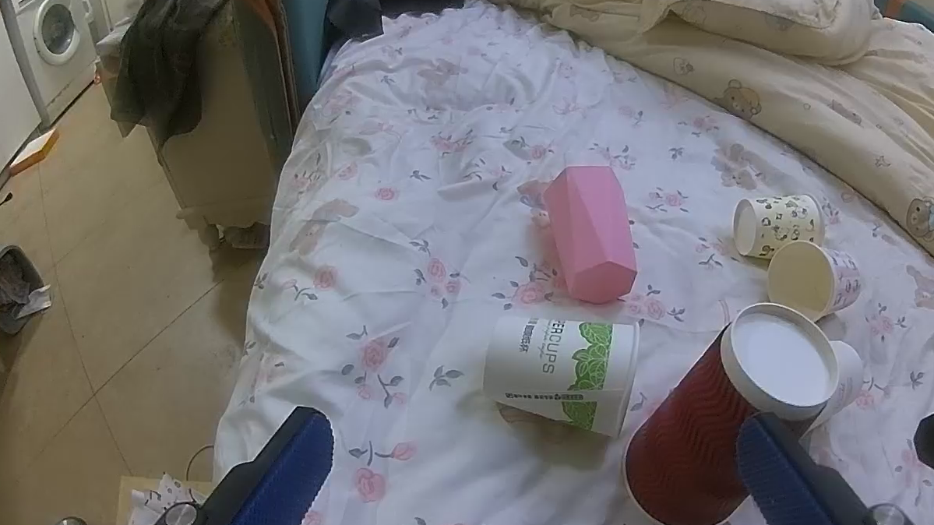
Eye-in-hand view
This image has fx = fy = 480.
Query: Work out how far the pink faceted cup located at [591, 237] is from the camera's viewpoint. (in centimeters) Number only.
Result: 33.8
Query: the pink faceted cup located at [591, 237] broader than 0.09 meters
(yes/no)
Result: no
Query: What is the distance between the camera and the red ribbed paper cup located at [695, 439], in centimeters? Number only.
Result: 20.8
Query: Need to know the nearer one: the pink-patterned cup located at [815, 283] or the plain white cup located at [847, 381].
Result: plain white cup
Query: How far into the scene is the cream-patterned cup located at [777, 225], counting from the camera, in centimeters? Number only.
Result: 38.2
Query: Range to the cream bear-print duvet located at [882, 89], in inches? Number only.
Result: 23.6
